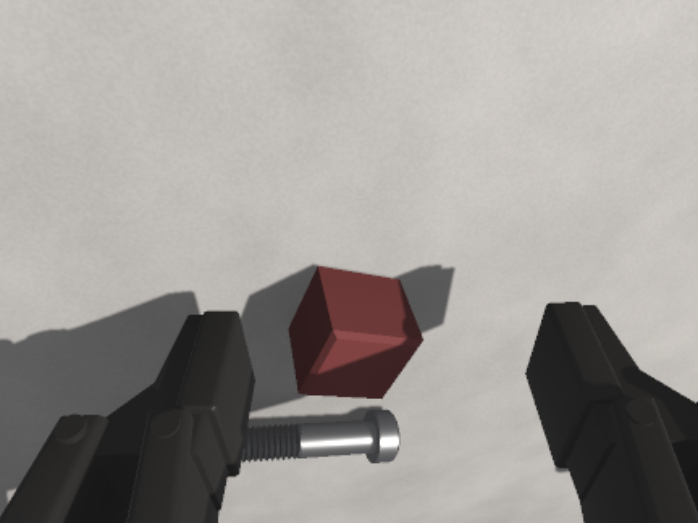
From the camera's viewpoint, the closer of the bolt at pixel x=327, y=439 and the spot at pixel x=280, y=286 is the spot at pixel x=280, y=286.
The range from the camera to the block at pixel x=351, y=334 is 102mm.
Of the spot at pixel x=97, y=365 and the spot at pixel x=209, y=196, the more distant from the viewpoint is the spot at pixel x=97, y=365.
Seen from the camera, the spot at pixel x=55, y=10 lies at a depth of 74mm.
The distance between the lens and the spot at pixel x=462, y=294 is 133mm.
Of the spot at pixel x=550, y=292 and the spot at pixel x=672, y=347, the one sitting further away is the spot at pixel x=672, y=347.
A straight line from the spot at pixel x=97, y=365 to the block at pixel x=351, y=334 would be 64mm long.
